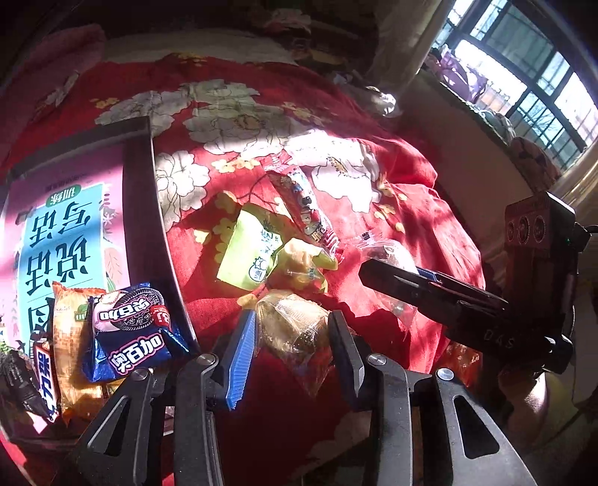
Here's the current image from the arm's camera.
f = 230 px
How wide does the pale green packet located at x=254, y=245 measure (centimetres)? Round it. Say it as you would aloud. Four centimetres.
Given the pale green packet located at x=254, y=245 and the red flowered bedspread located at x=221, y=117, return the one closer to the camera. The pale green packet.
